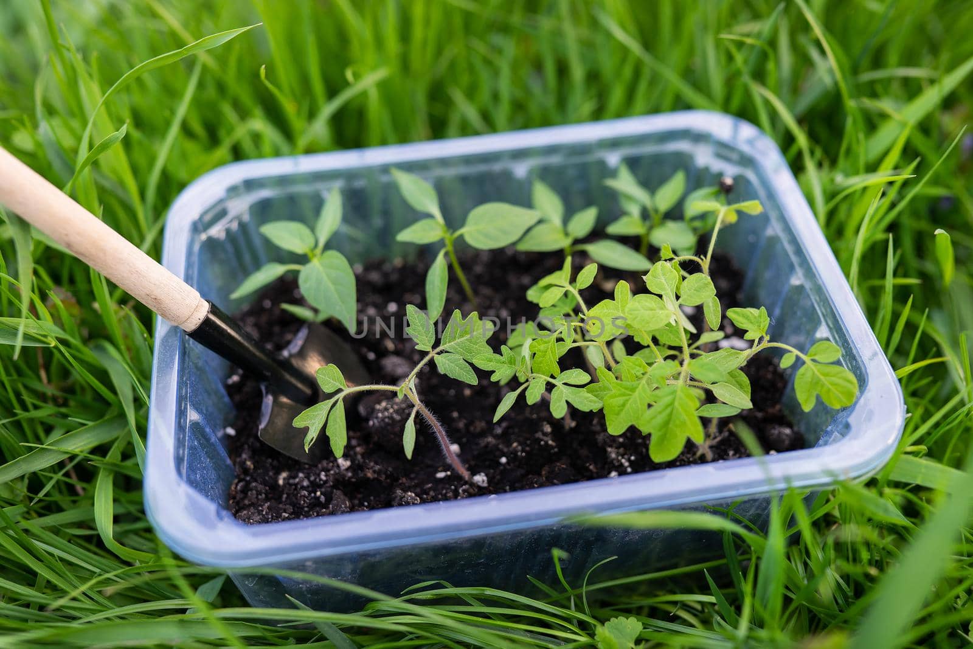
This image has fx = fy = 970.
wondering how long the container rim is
0.160 meters
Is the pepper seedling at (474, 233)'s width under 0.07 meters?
Yes
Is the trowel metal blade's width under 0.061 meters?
Yes
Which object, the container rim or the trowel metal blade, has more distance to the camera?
The trowel metal blade
